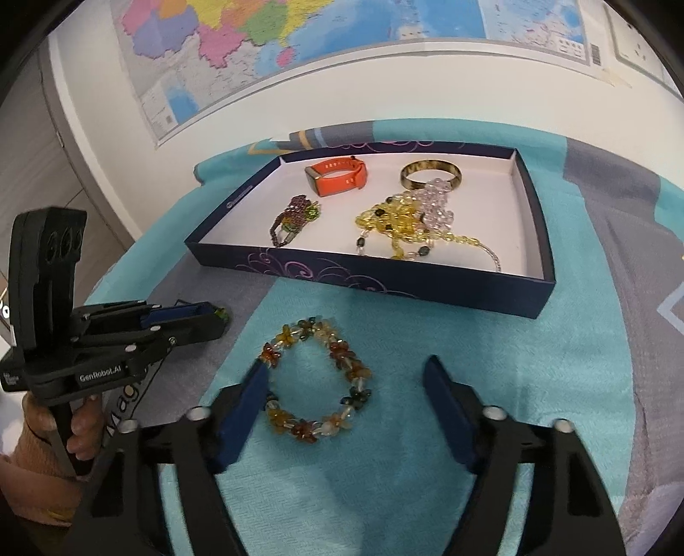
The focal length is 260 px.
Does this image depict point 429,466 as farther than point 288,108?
No

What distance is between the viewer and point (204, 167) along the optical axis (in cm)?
46.7

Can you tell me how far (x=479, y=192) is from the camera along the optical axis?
0.663 feet

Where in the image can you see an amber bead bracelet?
(318, 380)

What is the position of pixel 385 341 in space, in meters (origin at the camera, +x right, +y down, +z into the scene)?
(0.022, 0.025, 0.139)

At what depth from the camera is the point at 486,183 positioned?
208 millimetres

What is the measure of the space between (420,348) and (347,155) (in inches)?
9.80

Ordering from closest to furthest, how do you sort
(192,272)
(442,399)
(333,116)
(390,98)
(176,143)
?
1. (442,399)
2. (192,272)
3. (390,98)
4. (333,116)
5. (176,143)

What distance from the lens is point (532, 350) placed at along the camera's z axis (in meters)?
0.109

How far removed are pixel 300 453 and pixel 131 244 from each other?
4.936ft

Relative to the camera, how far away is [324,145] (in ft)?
1.118

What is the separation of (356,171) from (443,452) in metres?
0.244

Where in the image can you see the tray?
(376, 288)

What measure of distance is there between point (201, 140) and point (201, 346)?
520mm

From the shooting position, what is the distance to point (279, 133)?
0.375 metres

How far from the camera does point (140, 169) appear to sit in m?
0.633

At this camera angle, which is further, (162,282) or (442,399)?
(162,282)

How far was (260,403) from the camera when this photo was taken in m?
0.100

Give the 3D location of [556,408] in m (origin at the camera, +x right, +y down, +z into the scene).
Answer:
(0.101, 0.054, 0.086)
